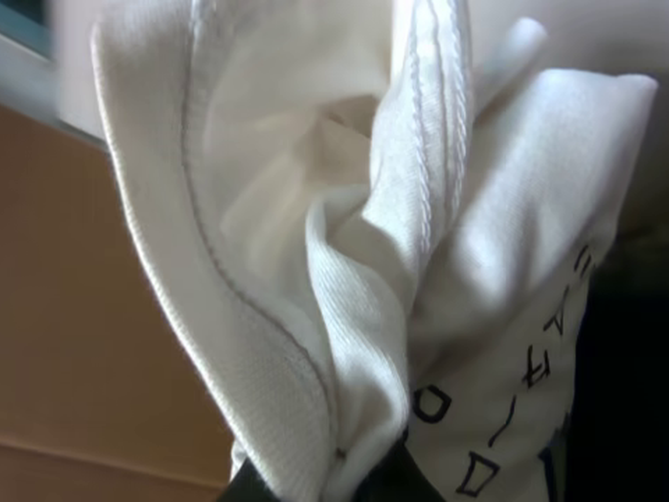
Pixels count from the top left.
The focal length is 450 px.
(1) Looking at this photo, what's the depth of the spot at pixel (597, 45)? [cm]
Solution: 19.0
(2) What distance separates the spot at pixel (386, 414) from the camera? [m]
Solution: 0.073
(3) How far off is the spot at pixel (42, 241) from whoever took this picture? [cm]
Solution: 31.6
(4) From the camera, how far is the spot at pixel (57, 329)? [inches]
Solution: 12.1
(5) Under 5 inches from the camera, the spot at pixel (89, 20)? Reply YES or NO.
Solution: NO
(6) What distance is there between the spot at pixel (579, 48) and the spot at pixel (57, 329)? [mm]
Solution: 346
